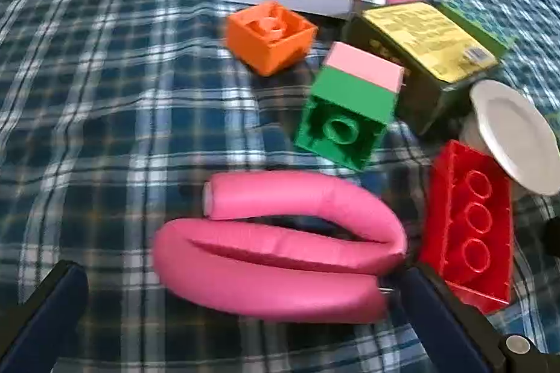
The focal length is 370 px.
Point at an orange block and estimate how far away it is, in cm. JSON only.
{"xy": [270, 35], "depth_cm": 17.1}
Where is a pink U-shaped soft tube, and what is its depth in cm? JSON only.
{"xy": [277, 251], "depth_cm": 10.9}
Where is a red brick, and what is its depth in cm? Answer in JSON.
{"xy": [470, 223], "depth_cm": 12.1}
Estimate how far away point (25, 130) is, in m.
0.15
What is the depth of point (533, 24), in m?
0.27
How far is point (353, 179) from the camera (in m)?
0.15
